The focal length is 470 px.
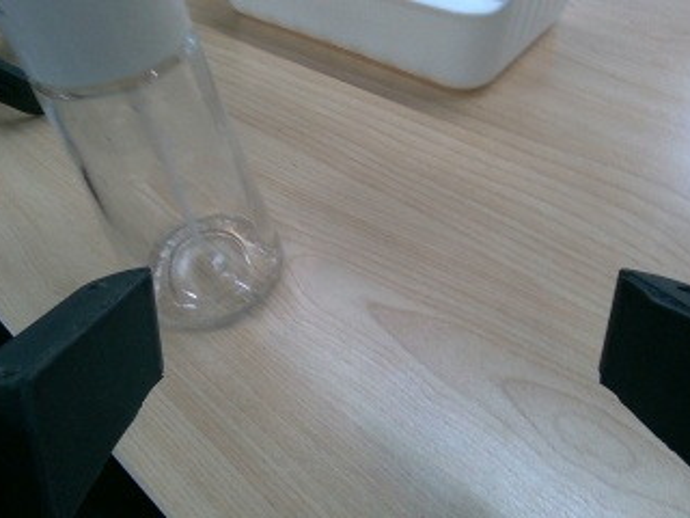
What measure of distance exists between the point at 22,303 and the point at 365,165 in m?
0.169

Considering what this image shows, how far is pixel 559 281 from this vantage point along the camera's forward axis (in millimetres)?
189

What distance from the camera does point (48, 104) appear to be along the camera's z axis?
11.9 centimetres

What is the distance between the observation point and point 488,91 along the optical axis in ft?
0.887

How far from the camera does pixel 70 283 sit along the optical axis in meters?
0.205

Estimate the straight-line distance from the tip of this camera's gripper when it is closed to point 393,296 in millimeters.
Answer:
78

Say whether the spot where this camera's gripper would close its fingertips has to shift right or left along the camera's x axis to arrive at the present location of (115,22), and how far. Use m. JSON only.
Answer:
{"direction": "left", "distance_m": 0.059}

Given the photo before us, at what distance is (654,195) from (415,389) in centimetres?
14.6

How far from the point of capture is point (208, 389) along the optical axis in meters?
0.170

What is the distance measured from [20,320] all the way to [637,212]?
27.1 centimetres

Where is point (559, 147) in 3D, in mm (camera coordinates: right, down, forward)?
(108, -56, 237)

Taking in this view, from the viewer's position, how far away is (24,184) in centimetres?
24.8

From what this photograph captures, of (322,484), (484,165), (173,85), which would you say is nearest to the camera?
(173,85)

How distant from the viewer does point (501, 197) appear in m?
0.219

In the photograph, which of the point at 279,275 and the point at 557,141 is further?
the point at 557,141

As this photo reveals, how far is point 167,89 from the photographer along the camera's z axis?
0.124 meters

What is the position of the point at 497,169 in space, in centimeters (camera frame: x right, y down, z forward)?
(7.5, -4.4, 23.1)

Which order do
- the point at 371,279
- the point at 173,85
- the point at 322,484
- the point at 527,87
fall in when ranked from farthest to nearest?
the point at 527,87, the point at 371,279, the point at 322,484, the point at 173,85

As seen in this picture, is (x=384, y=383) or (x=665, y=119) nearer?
(x=384, y=383)

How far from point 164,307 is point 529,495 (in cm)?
14.7

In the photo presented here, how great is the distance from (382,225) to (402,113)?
0.278 feet

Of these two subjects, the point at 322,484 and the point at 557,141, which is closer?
the point at 322,484

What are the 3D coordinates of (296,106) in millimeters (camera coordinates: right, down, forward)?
(-29, -89, 274)

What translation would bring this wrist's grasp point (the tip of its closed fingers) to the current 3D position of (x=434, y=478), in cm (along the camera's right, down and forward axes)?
(2.1, 6.1, 3.5)

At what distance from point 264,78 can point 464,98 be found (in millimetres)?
124

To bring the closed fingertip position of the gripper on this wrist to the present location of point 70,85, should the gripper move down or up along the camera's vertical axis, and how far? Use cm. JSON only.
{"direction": "up", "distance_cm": 5.1}

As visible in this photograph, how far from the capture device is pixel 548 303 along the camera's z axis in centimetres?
18.3
